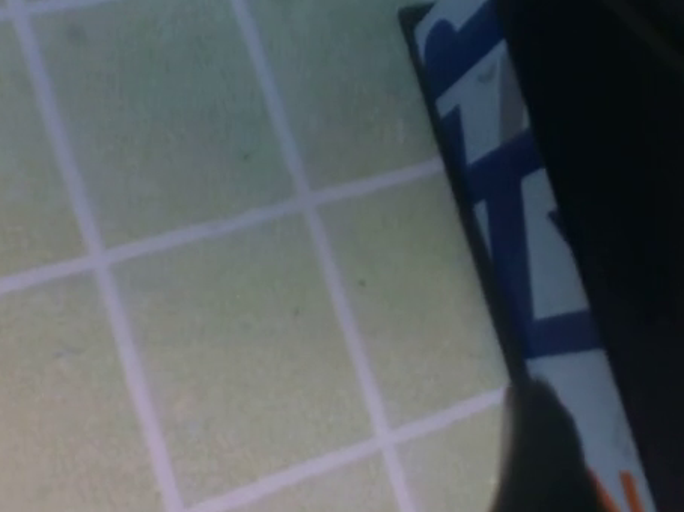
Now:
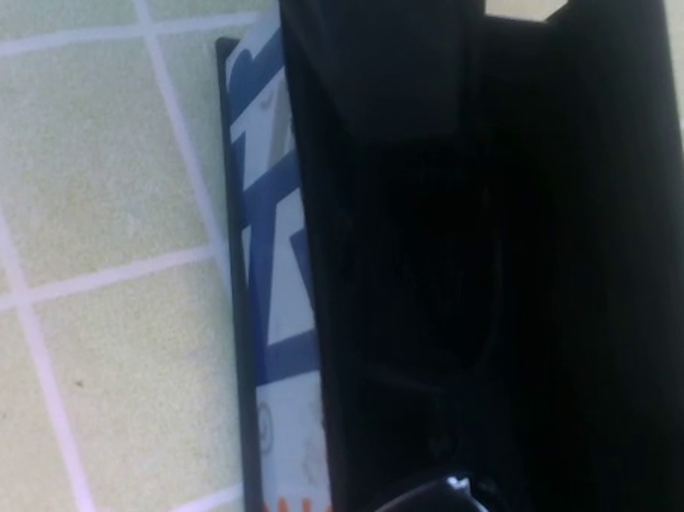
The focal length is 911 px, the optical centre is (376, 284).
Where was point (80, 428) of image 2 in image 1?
[363, 326]
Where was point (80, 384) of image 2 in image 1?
[362, 284]
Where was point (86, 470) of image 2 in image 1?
[370, 366]
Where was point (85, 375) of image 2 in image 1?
[365, 276]
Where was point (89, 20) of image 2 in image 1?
out of view
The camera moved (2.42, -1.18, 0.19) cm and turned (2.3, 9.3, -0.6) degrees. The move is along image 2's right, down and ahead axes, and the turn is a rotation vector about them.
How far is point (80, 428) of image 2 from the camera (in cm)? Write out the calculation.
In image 1: (363, 326)
Lens distortion: small
Corrected for the turn = (363, 326) rotated by (-2.3, -9.3, 0.6) degrees = (213, 363)
Disparity in x = 213 - 80 = 133 px
Pixels from centre = 213 - 376 = -163 px
Depth = (focal length · move right - pixels from centre · move ahead) / disparity = (911 · 2.42 - (-163) · 0.19) / 133 = (2204.62 - (-30.97)) / 133 = 2235.59 / 133 = 16.8 cm
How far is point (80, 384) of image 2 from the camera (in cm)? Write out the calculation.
In image 1: (362, 284)
Lens distortion: small
Corrected for the turn = (362, 284) rotated by (-2.3, -9.3, 0.6) degrees = (212, 320)
Disparity in x = 212 - 80 = 132 px
Pixels from centre = 212 - 376 = -164 px
Depth = (focal length · move right - pixels from centre · move ahead) / disparity = (911 · 2.42 - (-164) · 0.19) / 132 = (2204.62 - (-31.16)) / 132 = 2235.78 / 132 = 16.9 cm
